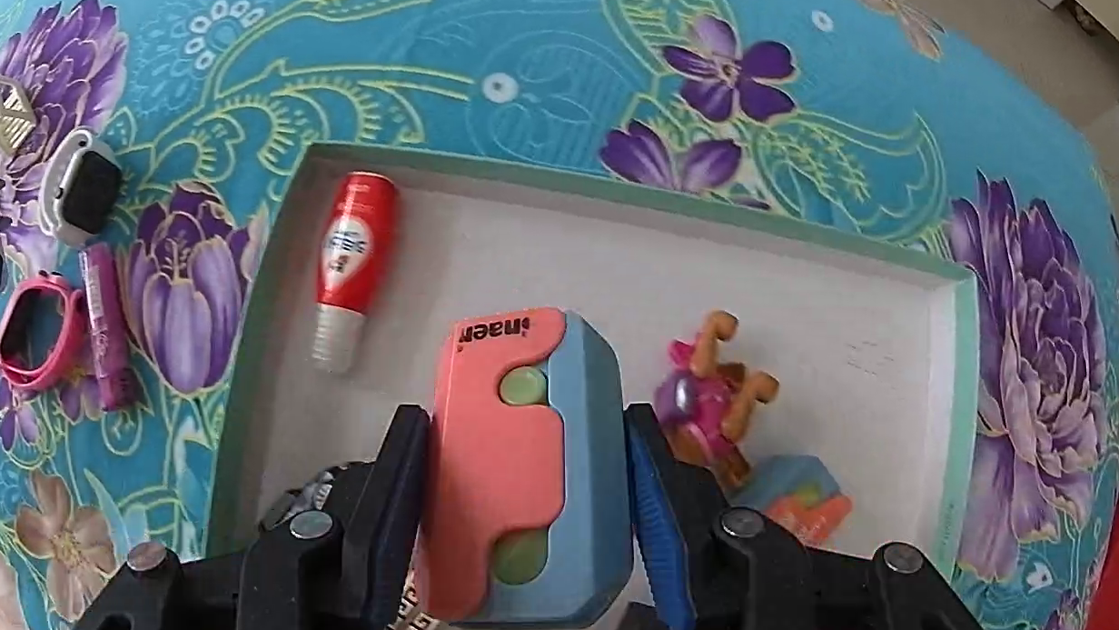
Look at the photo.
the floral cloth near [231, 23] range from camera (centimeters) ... 24.0
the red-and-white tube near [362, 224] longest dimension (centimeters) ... 7.4
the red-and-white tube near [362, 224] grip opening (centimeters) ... 2.4
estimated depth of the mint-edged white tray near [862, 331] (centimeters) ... 20.8
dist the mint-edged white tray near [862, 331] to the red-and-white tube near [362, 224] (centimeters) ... 21.1
